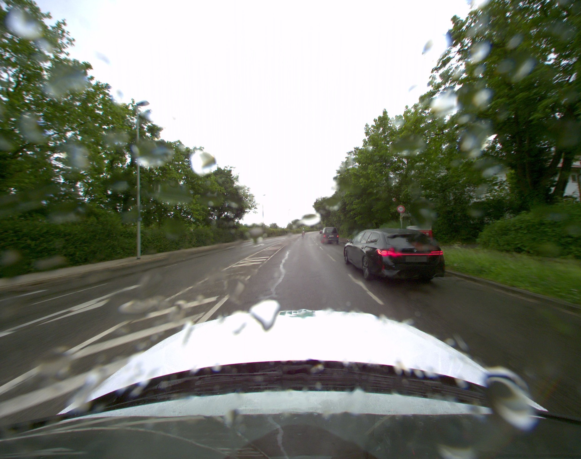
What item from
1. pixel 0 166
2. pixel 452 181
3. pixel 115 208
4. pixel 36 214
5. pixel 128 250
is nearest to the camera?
pixel 0 166

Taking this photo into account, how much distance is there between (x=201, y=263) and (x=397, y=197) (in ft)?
56.0

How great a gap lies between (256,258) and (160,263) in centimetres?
494

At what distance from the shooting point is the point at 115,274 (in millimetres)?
8361

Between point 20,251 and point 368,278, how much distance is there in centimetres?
1376

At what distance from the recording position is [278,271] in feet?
25.0

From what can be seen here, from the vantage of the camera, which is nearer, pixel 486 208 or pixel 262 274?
pixel 262 274

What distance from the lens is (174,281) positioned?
6376 millimetres

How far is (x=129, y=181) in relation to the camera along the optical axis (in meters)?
16.0

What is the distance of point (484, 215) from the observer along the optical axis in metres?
16.6

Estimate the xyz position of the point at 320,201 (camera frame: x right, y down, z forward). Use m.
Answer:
(6.34, -6.33, 52.56)

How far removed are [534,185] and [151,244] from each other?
24.3 m

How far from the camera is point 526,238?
8.39 m

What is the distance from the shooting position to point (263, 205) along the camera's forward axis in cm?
5129

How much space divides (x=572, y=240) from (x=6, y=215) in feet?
68.5

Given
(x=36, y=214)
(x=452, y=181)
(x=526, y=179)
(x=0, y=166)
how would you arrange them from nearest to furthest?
(x=0, y=166)
(x=36, y=214)
(x=526, y=179)
(x=452, y=181)

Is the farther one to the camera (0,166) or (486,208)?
(486,208)

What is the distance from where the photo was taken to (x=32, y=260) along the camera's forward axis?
9462 millimetres

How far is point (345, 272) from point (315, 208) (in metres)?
49.4

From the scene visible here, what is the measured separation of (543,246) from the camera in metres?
7.92

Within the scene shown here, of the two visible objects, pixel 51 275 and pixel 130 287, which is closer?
pixel 130 287

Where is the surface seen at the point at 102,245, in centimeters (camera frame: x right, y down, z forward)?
(-1129, 102, 1279)

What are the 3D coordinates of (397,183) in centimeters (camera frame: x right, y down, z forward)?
(890, -383, 1880)
